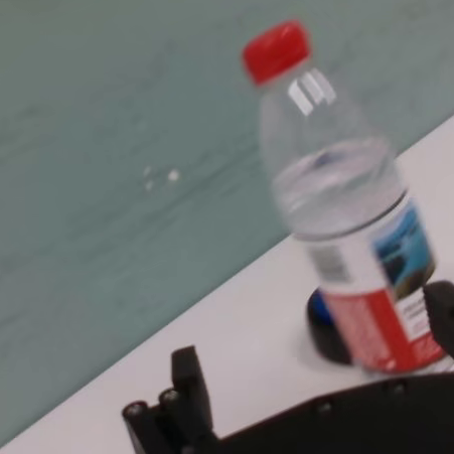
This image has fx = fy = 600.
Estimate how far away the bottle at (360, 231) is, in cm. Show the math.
Real size ≈ 19.6 cm
Edges: (263, 35), (427, 366)
Size in the image = √((427 − 263)² + (366 − 35)²) = 369 px
Depth = focal length × real size ÷ size in the image = 600 × 19.6 ÷ 369 = 31.9 cm
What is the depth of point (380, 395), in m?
0.140
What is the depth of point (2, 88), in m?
0.517
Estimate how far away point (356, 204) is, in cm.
30.2
